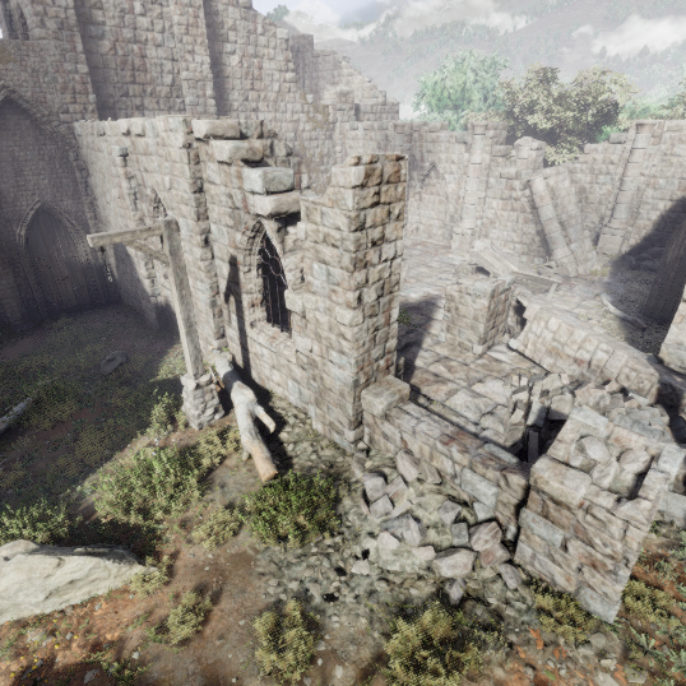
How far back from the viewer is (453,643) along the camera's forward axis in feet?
17.5

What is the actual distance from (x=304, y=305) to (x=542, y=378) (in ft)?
20.5

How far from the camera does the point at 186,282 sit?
8.39 metres

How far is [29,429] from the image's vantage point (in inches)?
405

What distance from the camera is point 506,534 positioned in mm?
6652

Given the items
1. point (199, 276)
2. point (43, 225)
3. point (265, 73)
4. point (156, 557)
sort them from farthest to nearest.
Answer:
1. point (265, 73)
2. point (43, 225)
3. point (199, 276)
4. point (156, 557)

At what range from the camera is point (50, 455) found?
30.5 ft

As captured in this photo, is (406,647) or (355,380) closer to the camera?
(406,647)

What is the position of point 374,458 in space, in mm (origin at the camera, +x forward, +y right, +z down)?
(8136, 617, 2243)

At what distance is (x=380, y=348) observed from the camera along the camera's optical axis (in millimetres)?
7993

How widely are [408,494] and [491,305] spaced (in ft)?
19.5

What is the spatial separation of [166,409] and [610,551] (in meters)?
9.01

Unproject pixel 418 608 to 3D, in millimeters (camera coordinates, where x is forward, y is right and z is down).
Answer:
(5792, 1046, 3636)

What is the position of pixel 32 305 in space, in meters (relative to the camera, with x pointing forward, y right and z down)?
(16.64, -12.55, -1.57)

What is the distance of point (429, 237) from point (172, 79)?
14.6m

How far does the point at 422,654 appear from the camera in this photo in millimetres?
5204

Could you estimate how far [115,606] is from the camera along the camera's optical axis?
616 centimetres

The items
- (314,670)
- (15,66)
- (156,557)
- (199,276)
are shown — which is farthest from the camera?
(15,66)

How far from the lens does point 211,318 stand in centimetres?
1133

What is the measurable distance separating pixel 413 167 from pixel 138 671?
2214 cm

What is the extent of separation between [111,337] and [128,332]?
2.02ft
